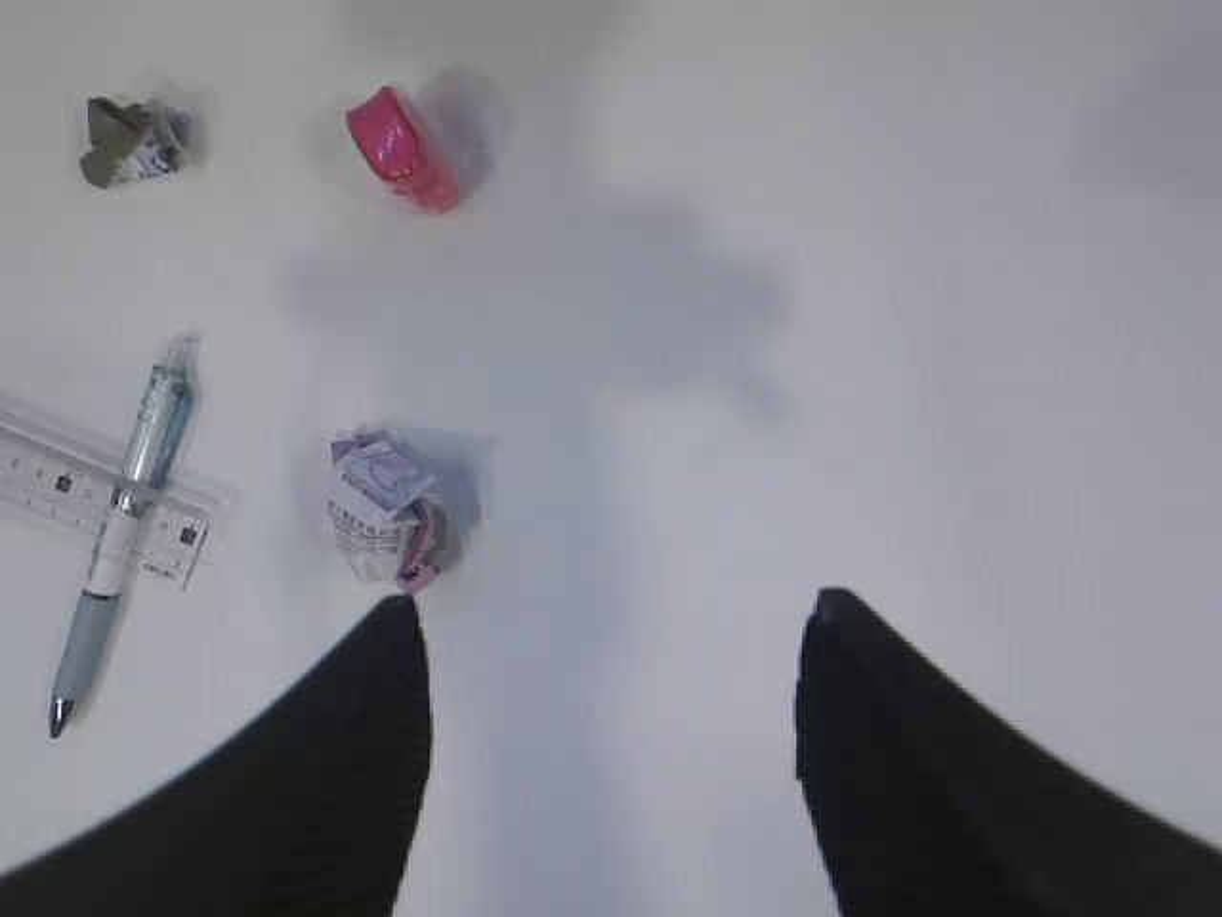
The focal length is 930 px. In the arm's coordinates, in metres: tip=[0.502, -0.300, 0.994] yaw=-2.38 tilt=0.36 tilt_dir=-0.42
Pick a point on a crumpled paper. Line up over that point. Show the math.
Crumpled paper: pixel (384, 512)
Spot straight below the gripper: (676, 440)
Error right in the image ≈ -0.091 m
Error up in the image ≈ -0.021 m
Image right, in the arm's axes = (cos(yaw), sin(yaw)) = (cos(-2.38), sin(-2.38)) = (-0.724, -0.690)
Image up, in the arm's axes = (-sin(yaw), cos(yaw)) = (0.690, -0.724)
Move = error right × image right + error up × image up = -0.091 × (-0.724, -0.690) + (-0.021) × (0.690, -0.724) = (0.051, 0.078) m
Target = tip + move = (0.502, -0.300) + (0.051, 0.078) = (0.553, -0.222) m
Distance to move = √(0.051² + 0.078²) = 0.093 m
Lined up before moving (within 0.02 m)? 0.093 ≥ 0.02, so no
